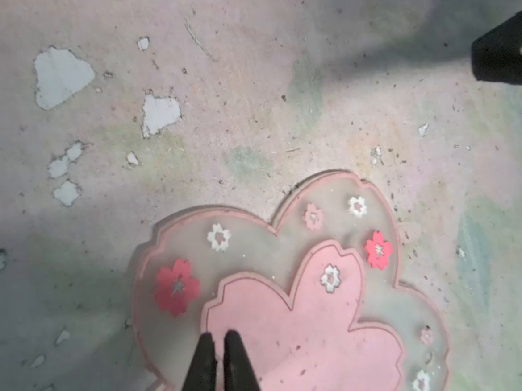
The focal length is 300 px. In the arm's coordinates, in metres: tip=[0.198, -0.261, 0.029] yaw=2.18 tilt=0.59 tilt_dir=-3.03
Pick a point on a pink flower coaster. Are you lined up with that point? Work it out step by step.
Pink flower coaster: pixel (302, 324)
Going straight down, the gripper lands at: (197, 317)
Error right in the picture ~ 0.045 m
Error up in the picture ~ -0.008 m
Picture right, in the arm's axes = (cos(yaw), sin(yaw)) = (cos(2.18), sin(2.18)) = (-0.572, 0.820)
Picture up, in the arm's axes = (-sin(yaw), cos(yaw)) = (-0.820, -0.572)
Move = error right * picture right + error up * picture up = 0.045 * (-0.572, 0.820) + (-0.008) * (-0.820, -0.572) = (-0.019, 0.041) m
Target = tip + move = (0.198, -0.261) + (-0.019, 0.041) = (0.179, -0.220) m
Distance to move = sqrt((-0.019)**2 + 0.041**2) = 0.045 m
Lined up (within 0.02 m)? 0.045 >= 0.02, so no
